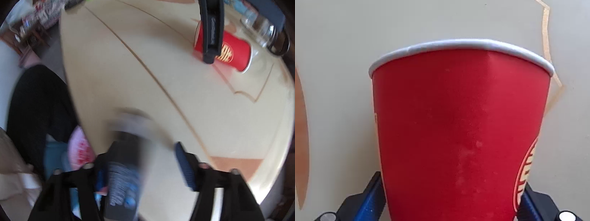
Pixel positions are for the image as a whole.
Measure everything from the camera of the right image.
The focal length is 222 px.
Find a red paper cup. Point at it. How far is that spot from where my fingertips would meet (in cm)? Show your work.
Where the fingertips would meet: pixel (449, 177), depth ≈ 13.1 cm
Red paper cup: pixel (457, 159), depth ≈ 7.1 cm
Forward = object depth − fingertip depth = 7.1 − 13.1 = -6.0 cm
Right of the fingertips ≈ 0.3 cm
Down from the fingertips ≈ -2.2 cm
Distance = √(forward² + right² + down²) = √((-6.0)² + 0.3² + (-2.2)²) = 6.4 cm
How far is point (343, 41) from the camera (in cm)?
14.7
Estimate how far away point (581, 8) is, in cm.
13.8
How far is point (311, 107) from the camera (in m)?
0.14
